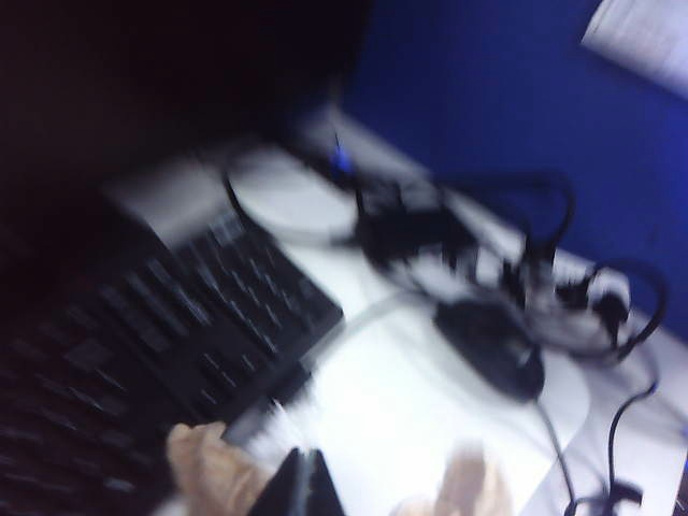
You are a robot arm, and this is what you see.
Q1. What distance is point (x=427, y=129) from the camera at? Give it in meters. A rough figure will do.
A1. It's about 0.66 meters away.

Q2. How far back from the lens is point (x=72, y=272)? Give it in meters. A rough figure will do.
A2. Maybe 0.37 meters.

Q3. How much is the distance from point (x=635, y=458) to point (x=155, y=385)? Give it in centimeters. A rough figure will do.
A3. About 42 centimeters.

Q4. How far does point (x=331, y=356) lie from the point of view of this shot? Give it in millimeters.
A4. Approximately 409 millimeters.

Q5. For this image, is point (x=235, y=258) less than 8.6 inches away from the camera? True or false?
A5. False.

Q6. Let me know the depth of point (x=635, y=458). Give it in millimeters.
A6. About 445 millimeters.

